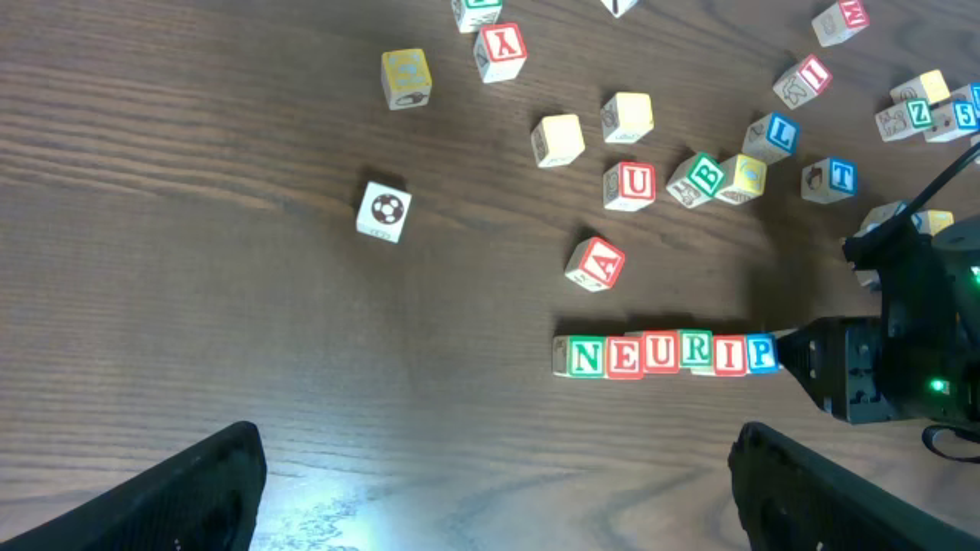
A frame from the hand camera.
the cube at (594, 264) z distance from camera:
36.8 centimetres.
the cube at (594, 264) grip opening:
3.9 centimetres.
